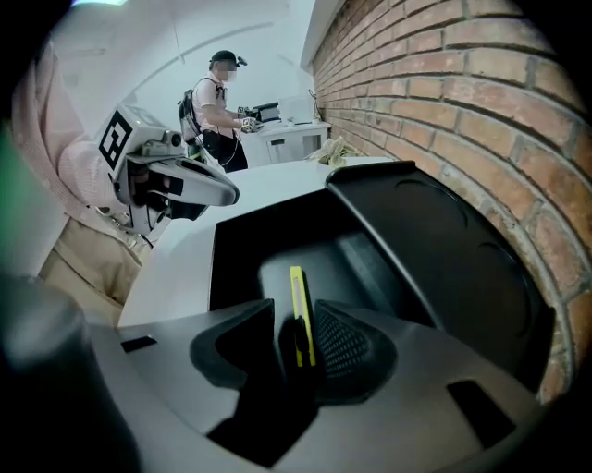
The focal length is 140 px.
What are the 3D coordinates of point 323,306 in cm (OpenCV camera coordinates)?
(1.8, 5.0, 9.0)

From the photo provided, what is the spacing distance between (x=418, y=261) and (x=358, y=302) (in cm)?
7.7

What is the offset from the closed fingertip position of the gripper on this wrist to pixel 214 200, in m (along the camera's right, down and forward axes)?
(-0.081, -0.089, 0.024)

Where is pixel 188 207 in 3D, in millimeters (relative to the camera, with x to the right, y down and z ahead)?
(-152, -38, 162)

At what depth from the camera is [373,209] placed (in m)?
0.105

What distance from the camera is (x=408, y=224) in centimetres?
9.1

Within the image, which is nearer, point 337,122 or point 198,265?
point 198,265

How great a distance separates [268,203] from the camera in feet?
0.838

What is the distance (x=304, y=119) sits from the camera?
95.4 cm

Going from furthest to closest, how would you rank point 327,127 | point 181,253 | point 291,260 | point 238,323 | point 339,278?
point 327,127, point 181,253, point 291,260, point 339,278, point 238,323

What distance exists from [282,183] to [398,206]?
251 millimetres

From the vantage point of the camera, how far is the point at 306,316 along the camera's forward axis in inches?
4.95

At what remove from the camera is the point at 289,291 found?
14.4 centimetres

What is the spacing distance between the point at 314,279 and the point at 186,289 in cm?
17.2

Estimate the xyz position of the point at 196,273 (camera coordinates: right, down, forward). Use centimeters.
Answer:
(-14.5, 5.6, 16.9)

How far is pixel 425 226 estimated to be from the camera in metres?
0.086

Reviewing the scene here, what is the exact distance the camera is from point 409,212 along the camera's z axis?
99mm

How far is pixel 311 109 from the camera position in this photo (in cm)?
90.6

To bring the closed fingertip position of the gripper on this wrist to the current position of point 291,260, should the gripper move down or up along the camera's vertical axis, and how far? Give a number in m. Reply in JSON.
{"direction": "up", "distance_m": 0.021}

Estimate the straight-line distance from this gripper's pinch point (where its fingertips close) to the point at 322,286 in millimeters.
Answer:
49

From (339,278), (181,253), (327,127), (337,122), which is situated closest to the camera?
(339,278)

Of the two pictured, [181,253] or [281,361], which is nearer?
[281,361]

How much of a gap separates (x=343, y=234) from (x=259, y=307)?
137 millimetres

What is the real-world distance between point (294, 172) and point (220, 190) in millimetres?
243

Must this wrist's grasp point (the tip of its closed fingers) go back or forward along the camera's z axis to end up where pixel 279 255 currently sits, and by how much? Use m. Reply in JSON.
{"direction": "forward", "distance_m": 0.068}

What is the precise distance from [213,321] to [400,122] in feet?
1.715
